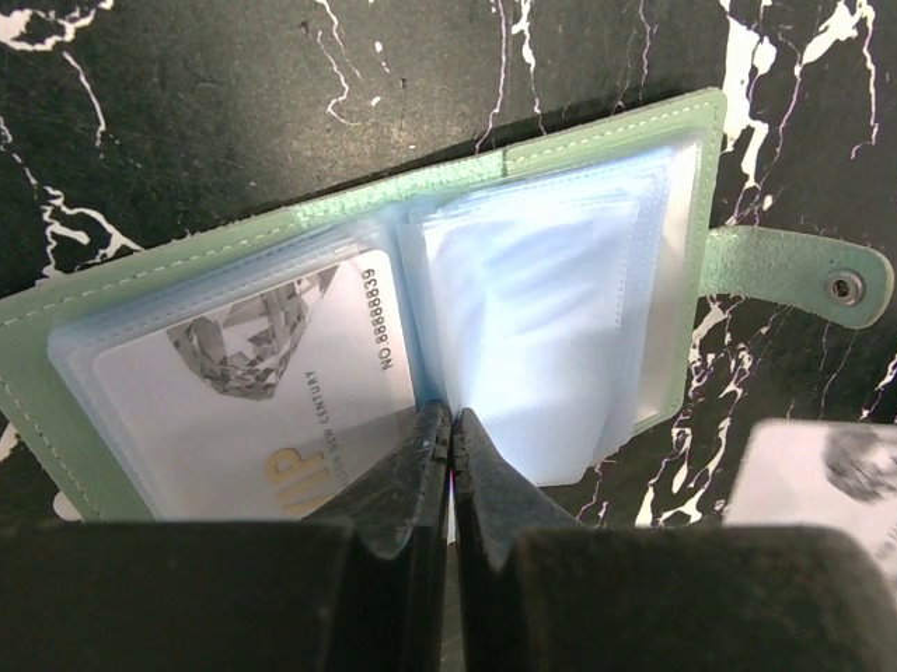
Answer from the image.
**Question:** For the quickest grab of the pale credit card at 261,392, should the gripper parked at the right or left edge of the picture be used?
**Answer:** left

**Question:** After a horizontal flip (left swapped with right), which half of the image would the pale credit card at 261,392 be in, right or left?
**Answer:** right

